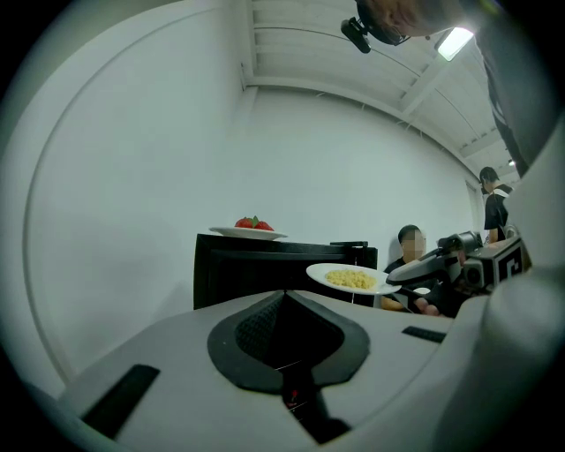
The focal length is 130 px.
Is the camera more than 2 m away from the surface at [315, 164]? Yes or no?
No.
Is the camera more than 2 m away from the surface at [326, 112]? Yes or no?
No.
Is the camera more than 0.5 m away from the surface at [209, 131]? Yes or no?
Yes.
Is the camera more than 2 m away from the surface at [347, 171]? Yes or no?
No.
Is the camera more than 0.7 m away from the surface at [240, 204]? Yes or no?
Yes.
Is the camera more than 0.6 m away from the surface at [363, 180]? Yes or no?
Yes.
